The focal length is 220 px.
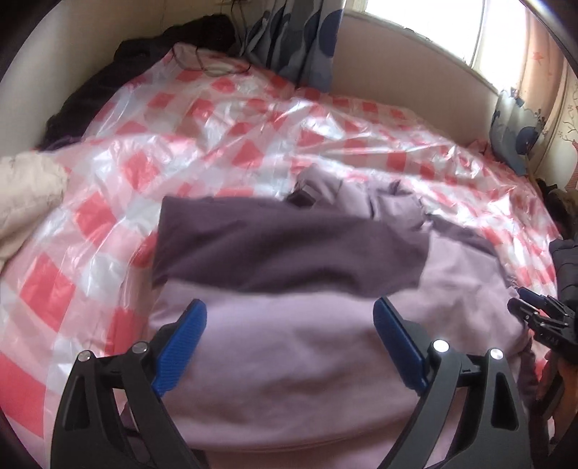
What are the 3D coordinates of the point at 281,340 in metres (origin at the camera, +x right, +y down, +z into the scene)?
(-0.004, 0.063, 0.131)

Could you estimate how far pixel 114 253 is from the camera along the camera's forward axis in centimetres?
19.9

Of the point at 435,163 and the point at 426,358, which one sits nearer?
the point at 426,358

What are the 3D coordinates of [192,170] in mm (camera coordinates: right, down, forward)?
(-159, -116, 333)

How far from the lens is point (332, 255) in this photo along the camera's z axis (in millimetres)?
175

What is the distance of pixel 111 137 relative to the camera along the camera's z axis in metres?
0.270

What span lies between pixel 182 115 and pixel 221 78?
0.155 m

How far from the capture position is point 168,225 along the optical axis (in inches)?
7.51

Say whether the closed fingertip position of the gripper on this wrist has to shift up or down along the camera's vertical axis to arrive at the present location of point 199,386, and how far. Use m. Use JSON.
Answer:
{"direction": "down", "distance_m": 0.057}

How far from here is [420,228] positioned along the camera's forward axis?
28.6 cm

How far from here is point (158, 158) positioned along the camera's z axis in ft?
0.991

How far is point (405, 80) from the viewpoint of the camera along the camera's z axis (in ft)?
2.055

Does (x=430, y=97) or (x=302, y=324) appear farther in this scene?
(x=430, y=97)

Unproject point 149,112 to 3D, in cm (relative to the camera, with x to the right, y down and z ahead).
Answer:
(-28.9, -26.6, 33.9)

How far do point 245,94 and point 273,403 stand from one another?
1.904ft

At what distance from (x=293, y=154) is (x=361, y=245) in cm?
29.4

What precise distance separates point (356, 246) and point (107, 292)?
0.250 meters

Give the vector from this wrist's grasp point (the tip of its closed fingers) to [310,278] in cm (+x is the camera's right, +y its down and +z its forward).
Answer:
(1.7, -0.7, 3.3)

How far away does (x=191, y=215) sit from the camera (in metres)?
0.197

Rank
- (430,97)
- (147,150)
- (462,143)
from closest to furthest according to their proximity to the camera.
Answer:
(147,150)
(430,97)
(462,143)

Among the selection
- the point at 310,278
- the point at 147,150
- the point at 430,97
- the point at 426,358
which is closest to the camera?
the point at 426,358

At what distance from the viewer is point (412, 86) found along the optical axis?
64.0 centimetres

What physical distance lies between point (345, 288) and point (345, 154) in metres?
0.366

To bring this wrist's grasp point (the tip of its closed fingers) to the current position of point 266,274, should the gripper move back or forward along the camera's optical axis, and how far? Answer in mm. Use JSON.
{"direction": "forward", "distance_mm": 33}

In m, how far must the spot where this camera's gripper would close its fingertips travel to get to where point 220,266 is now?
0.062

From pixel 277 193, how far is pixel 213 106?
0.873 feet

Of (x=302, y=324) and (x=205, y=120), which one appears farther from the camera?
(x=205, y=120)
